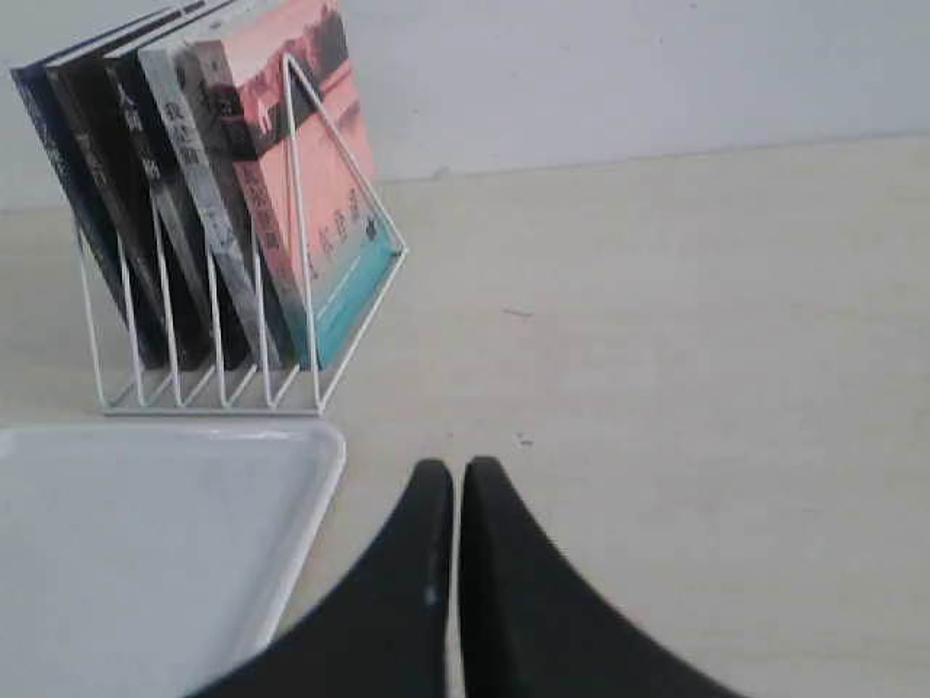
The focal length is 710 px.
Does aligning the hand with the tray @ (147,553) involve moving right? nope
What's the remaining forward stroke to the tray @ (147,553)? ~20.5cm
